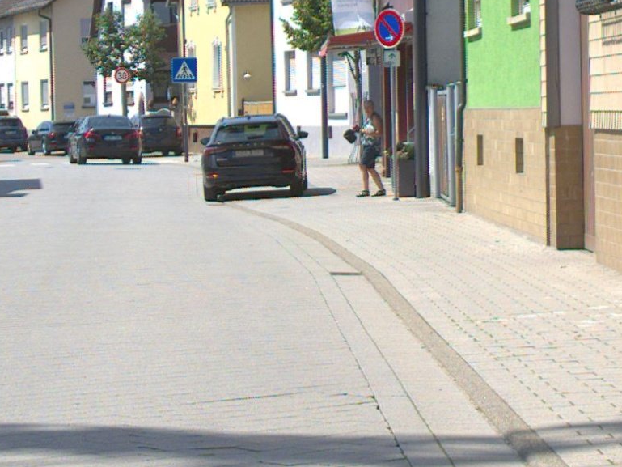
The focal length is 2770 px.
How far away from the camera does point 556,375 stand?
1549 centimetres

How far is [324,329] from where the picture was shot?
19159mm

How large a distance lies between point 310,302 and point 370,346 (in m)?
4.27

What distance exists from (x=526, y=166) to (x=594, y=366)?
55.4ft

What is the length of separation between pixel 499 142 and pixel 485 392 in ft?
68.9

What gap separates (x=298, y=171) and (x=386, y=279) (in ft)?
75.9

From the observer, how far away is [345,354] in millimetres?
17302

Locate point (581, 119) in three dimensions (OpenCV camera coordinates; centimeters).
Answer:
(273, -114, 2813)

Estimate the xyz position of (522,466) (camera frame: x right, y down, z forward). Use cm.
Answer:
(89, 97, 1173)

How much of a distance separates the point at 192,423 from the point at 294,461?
1.53m

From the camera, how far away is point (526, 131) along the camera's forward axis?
3275cm

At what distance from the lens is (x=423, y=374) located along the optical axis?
16.0m

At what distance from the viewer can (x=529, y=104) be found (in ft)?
108

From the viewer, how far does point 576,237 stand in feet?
93.7

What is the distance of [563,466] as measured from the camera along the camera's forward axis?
1153cm

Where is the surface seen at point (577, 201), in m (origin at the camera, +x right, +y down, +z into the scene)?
(2.71, -0.33, 28.50)

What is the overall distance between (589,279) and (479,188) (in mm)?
16755

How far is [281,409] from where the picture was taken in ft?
46.4
